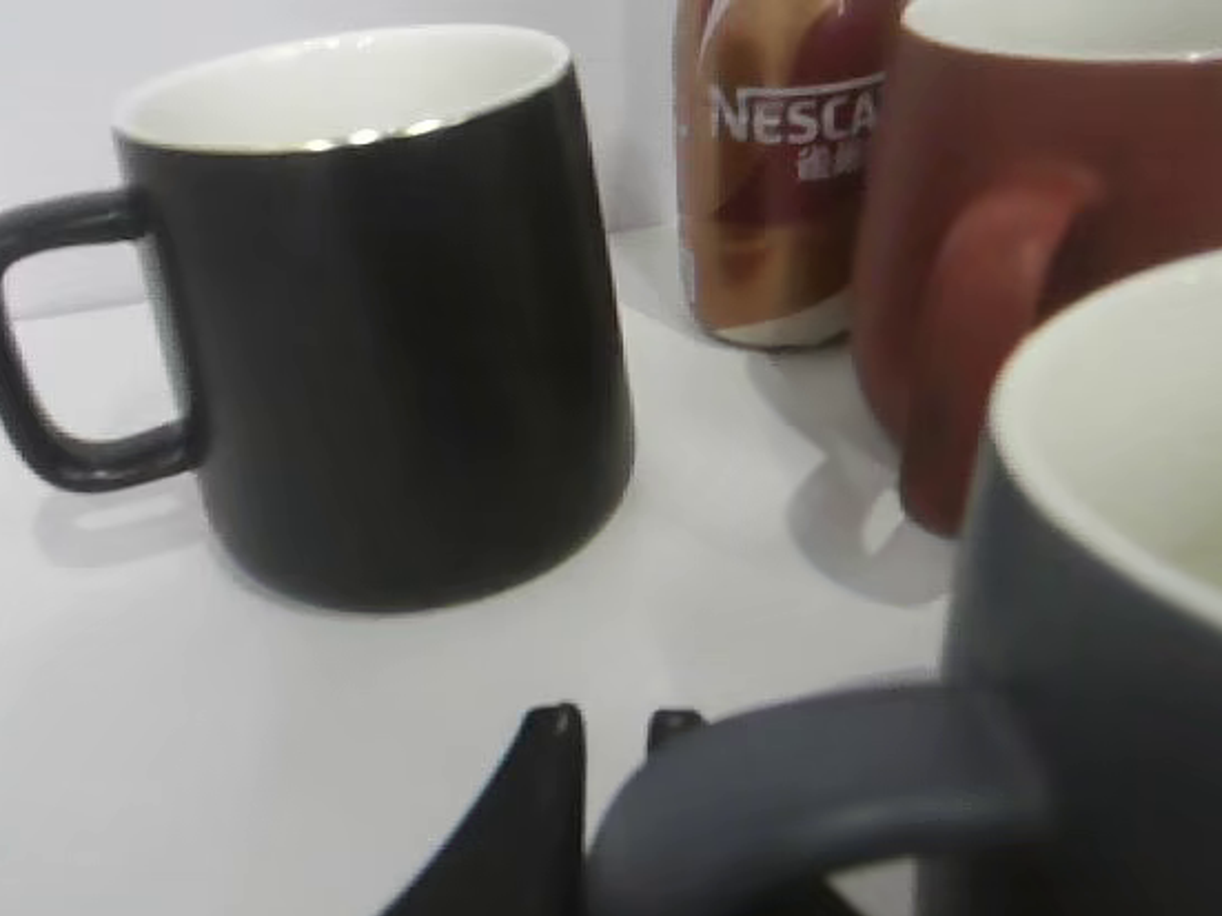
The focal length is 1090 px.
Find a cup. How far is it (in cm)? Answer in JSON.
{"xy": [362, 216], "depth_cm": 16.6}
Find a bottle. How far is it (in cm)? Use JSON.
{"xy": [777, 76], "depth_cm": 24.4}
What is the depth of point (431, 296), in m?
0.174
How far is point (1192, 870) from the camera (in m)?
0.068
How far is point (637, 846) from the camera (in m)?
0.078
